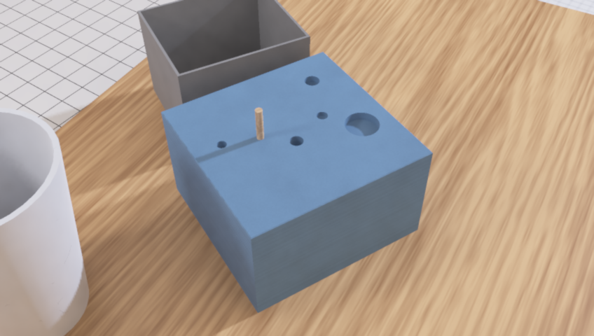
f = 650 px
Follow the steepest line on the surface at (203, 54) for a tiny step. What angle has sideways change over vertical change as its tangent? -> 0°.
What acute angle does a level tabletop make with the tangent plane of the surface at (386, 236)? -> 90°.
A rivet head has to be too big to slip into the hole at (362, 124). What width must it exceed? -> 20 millimetres.
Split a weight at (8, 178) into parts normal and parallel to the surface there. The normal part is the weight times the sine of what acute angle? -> 7°.
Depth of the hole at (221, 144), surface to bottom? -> 4 millimetres.
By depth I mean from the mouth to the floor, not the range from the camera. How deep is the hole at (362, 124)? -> 6 millimetres.
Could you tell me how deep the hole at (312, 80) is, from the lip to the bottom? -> 5 millimetres.
